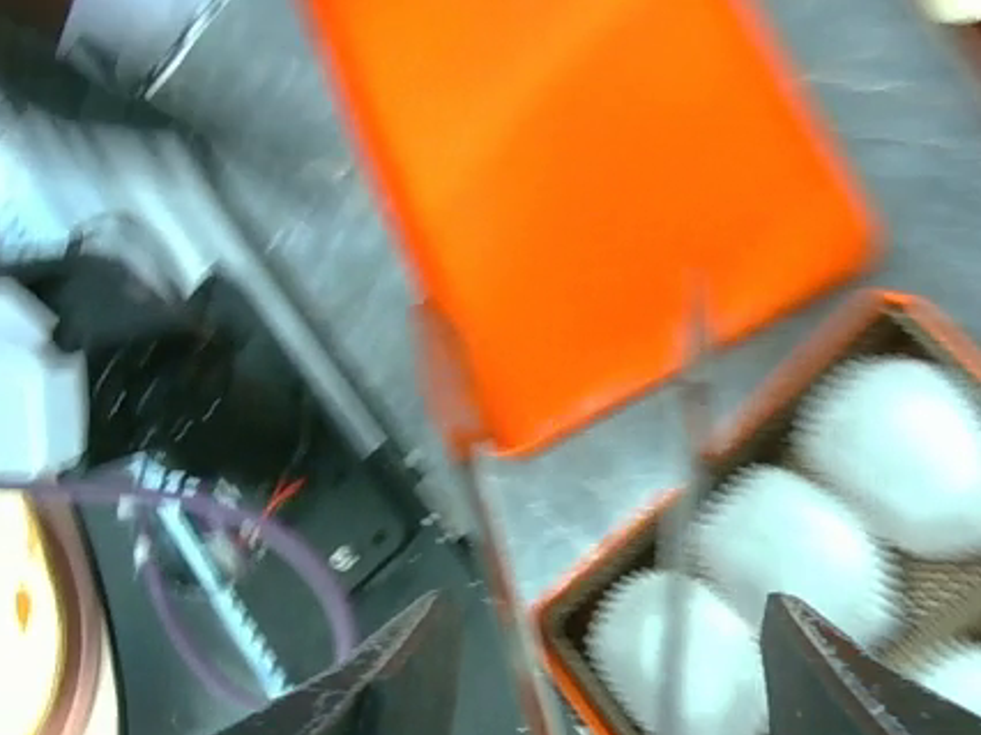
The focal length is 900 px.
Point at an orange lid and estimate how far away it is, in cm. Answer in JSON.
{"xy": [592, 144], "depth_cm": 44.3}
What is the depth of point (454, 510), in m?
0.443
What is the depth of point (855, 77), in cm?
40.6
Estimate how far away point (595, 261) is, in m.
0.435
